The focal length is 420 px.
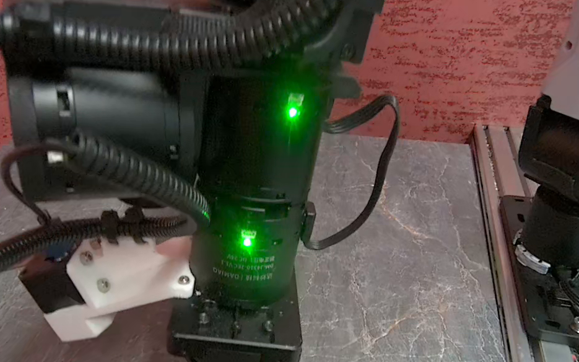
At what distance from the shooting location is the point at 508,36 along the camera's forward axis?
62.1 centimetres

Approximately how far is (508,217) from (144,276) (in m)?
0.390

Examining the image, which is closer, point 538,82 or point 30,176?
point 30,176

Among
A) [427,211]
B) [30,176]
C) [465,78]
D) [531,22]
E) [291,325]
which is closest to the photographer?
[30,176]

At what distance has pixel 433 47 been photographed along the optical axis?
65.3 cm

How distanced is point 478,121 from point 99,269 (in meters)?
0.620

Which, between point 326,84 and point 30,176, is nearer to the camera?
point 30,176

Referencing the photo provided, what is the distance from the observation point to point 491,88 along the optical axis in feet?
2.144

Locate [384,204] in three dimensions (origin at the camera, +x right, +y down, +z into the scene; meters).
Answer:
(0.111, 0.029, 0.503)

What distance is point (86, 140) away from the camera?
0.131 m

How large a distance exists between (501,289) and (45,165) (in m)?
0.380

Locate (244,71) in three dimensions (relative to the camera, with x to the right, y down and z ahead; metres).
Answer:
(-0.017, -0.037, 0.163)

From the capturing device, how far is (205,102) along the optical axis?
0.543 ft

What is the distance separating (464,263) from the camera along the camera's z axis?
411 millimetres

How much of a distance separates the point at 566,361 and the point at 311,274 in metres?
0.215

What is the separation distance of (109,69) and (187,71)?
2.5 cm

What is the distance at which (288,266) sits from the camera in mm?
207

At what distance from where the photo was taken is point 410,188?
1.744ft

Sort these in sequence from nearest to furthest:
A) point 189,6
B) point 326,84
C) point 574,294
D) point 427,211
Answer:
1. point 189,6
2. point 326,84
3. point 574,294
4. point 427,211

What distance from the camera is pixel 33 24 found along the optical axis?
12.0 cm

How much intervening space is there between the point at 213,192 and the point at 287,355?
8.0cm

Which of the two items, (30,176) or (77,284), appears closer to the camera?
(30,176)

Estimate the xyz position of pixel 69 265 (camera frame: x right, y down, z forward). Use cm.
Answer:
(-11.2, 4.1, 20.6)
